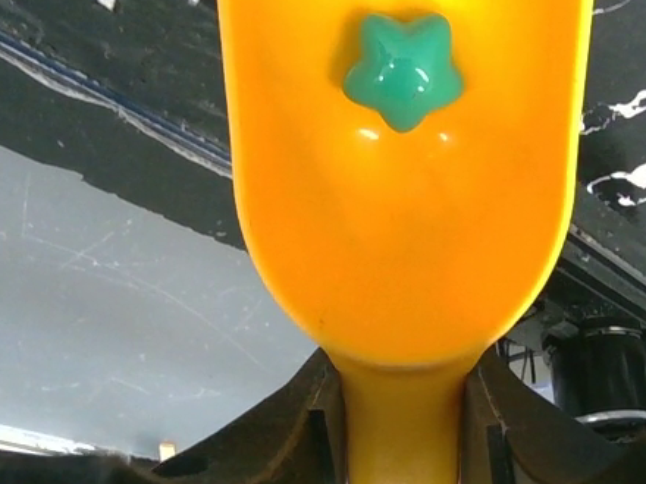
**What's the distance to the spot at pixel column 448, row 225 from the camera position in cm?**
About 12.0cm.

**Which is farther from the spot the photo was taken from, the spot at pixel column 529, row 206 or the spot at pixel column 533, row 363?**
The spot at pixel column 533, row 363.

**What is the range offset of the spot at pixel column 220, row 200 behind the spot at pixel column 637, row 100 in cm?**
About 7.3cm.

**Does the camera see the spot at pixel column 582, row 374 at a greater distance than the spot at pixel column 294, row 135?**
Yes.

**how far apart the spot at pixel column 533, row 363 and the spot at pixel column 637, row 100
Use cm.**
About 21.2cm.

